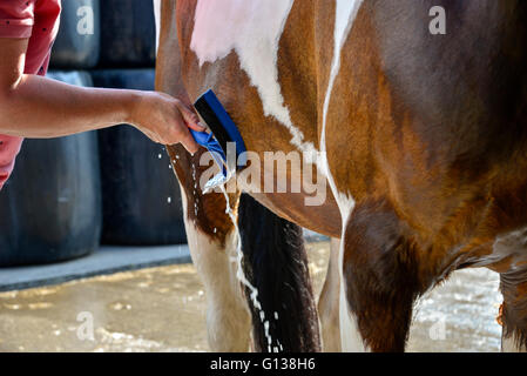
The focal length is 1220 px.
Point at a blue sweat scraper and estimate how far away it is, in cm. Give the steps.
Position in the image: (218, 138)
Endpoints: (207, 91), (228, 179)
Size in the image = √((228 − 207)² + (179 − 91)²) = 90 px
Real size ≈ 19.0 cm
Depth = focal length × real size ÷ size in the image = 1220 × 19.0 ÷ 90 = 257.6 cm
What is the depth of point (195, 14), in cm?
275.1
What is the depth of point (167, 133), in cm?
258.1
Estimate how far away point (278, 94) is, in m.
2.440
